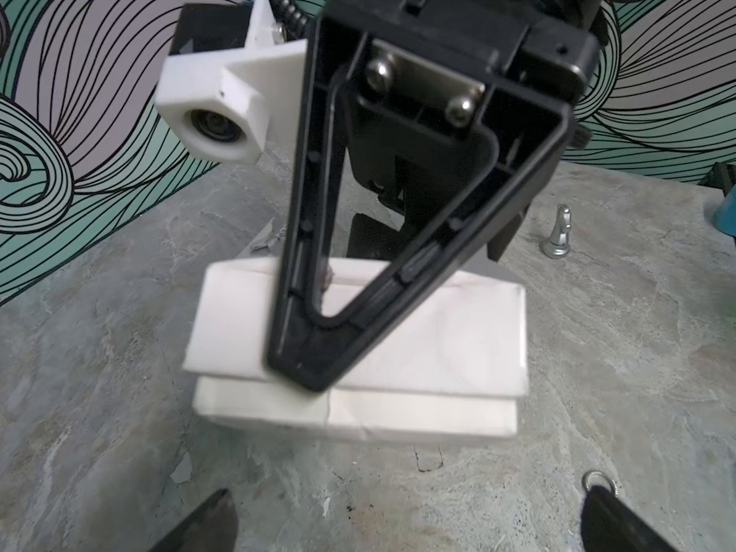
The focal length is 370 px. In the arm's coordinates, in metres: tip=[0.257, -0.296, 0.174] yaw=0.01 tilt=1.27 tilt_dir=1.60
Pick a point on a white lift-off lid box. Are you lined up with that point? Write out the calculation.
White lift-off lid box: at (447, 340)
Spot straight below the gripper: (409, 497)
Offset right in the picture ≈ 0.011 m
Offset up in the picture ≈ 0.020 m
Picture right, in the arm's axes = (cos(yaw), sin(yaw)) = (cos(0.01), sin(0.01)) = (1.000, 0.010)
Picture up, in the arm's axes = (-sin(yaw), cos(yaw)) = (-0.010, 1.000)
Move = offset right · picture right + offset up · picture up = 0.011 · (1.000, 0.010) + 0.020 · (-0.010, 1.000) = (0.011, 0.020) m
Target = tip + move = (0.257, -0.296) + (0.011, 0.020) = (0.268, -0.276) m
Distance to move = √(0.011² + 0.020²) = 0.023 m
Lined up (within 0.02 m)? 0.023 ≥ 0.02, so no
